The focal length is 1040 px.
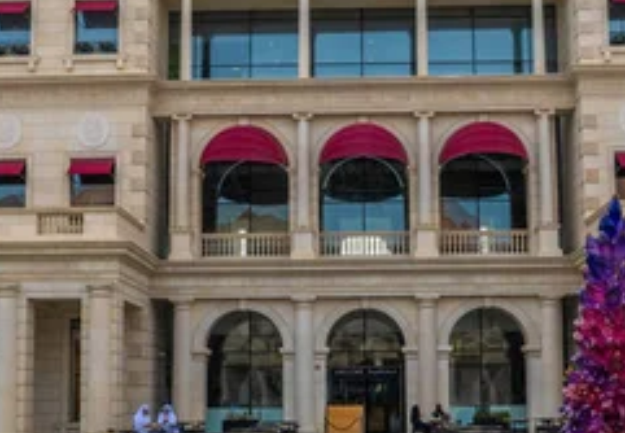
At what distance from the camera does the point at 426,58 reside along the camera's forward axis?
1484 inches

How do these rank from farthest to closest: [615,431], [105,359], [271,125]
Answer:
[271,125] → [105,359] → [615,431]

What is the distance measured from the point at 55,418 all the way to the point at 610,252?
29.6 meters

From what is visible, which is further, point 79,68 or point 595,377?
point 79,68

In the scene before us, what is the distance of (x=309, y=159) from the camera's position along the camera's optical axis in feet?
121

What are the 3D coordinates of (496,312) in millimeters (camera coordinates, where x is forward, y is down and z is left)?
(36356, 3363, -6475)

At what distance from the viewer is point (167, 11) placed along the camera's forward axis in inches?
1578

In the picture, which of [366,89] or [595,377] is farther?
[366,89]

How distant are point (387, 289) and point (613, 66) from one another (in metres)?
10.9

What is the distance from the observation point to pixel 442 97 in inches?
1458

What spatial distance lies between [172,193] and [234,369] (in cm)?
665

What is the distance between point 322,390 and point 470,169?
9929 millimetres

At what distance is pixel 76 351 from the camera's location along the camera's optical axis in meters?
36.8

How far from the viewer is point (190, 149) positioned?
37.5 meters

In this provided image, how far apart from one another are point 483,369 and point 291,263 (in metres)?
7.71

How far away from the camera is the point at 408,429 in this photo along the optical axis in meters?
36.1

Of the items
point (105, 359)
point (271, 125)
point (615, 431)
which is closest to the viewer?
point (615, 431)

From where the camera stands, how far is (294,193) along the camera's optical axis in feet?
121

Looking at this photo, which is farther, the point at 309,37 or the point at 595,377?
the point at 309,37

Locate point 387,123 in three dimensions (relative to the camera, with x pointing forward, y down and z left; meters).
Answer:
(37.20, -3.34, -2.70)

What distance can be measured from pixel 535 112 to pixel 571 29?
3.23 metres

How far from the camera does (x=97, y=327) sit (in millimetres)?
32015

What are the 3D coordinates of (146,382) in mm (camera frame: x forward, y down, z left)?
(35379, 5608, 5592)
